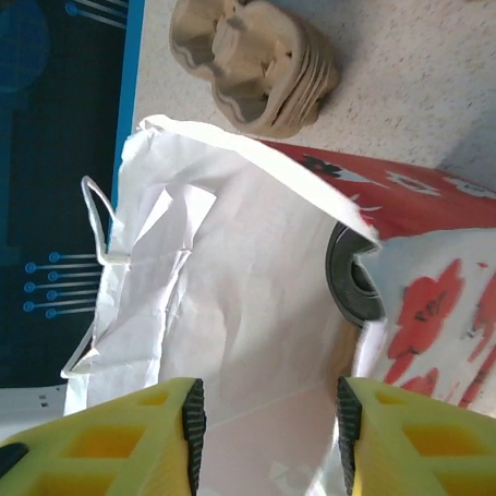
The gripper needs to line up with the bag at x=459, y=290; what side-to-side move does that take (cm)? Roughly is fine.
7 right

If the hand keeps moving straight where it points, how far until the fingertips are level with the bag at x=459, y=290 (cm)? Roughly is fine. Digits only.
6

